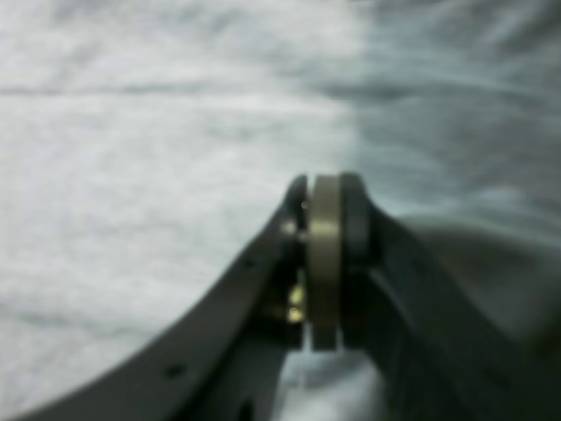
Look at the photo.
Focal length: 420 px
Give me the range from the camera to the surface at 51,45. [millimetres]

223mm.

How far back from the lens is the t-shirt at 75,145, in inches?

8in.

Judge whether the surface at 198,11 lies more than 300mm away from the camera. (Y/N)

N.

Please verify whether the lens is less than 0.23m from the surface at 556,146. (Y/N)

Y.

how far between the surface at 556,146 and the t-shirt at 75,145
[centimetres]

20cm.

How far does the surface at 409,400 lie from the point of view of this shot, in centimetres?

7cm.

